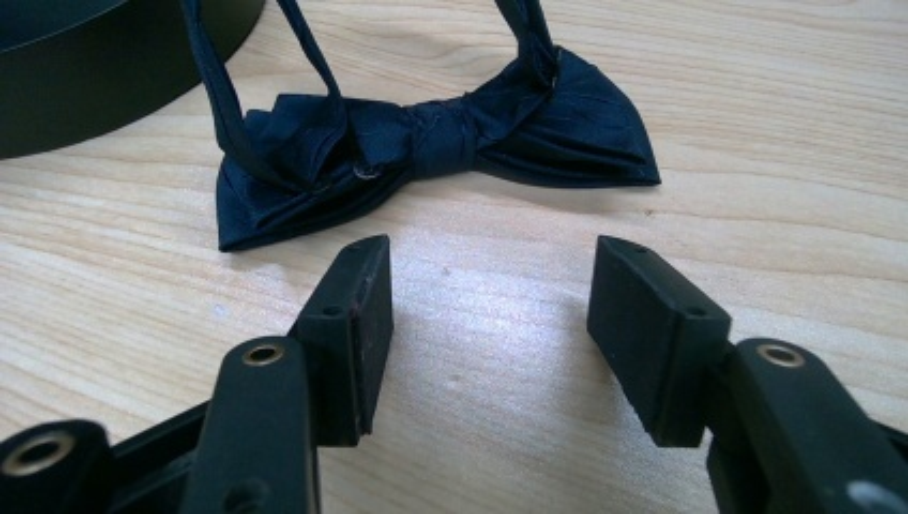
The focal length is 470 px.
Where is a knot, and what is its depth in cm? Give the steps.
Pixel: (442, 140)
Opposite edges: (440, 100), (447, 173)
Span in pixels = √((447 − 440)² + (173 − 100)²) = 73 px
Physical span ≈ 1.9 cm
Depth = focal length × physical span ÷ span in pixels = 470 × 1.9 ÷ 73 = 12.2 cm
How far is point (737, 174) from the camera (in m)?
0.13
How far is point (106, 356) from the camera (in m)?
0.11
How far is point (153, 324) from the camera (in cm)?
10.9
